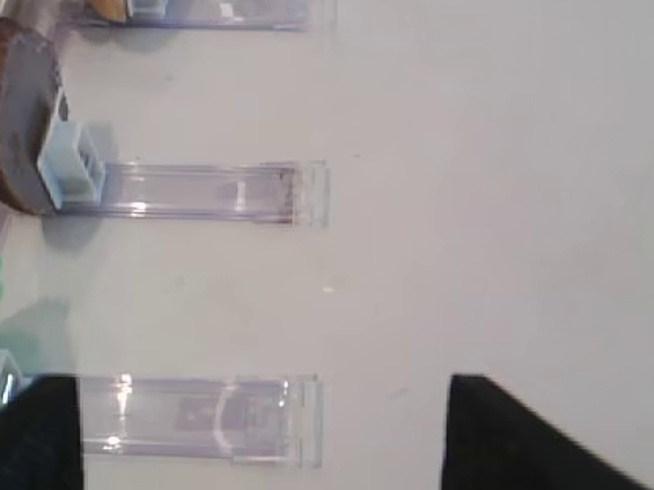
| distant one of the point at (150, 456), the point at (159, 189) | the point at (159, 189) |
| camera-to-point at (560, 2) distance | 497 millimetres |
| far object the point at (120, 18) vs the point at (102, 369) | the point at (120, 18) |
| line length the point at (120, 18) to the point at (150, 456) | 263 millimetres |
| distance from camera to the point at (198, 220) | 392 millimetres |
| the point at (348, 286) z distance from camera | 371 millimetres |
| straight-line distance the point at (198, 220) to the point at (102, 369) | 93 millimetres |
